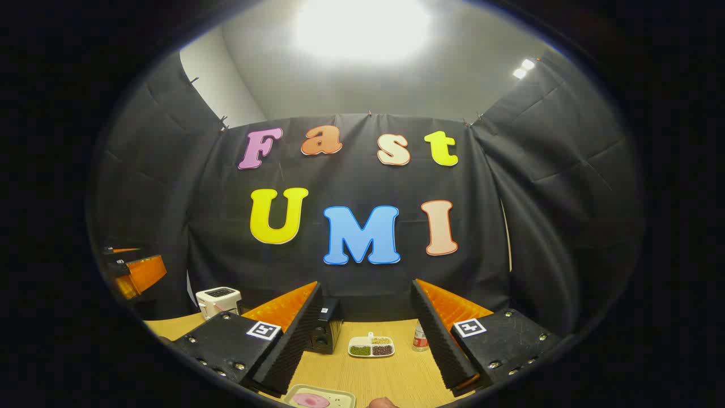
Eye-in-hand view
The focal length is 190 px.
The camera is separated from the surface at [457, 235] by 73.2 centimetres.
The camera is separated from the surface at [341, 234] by 72.4 centimetres.
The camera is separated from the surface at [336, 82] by 147.7 centimetres.
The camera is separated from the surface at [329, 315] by 46.2 centimetres.
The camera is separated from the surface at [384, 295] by 67.1 centimetres.
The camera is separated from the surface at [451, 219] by 75.0 centimetres.
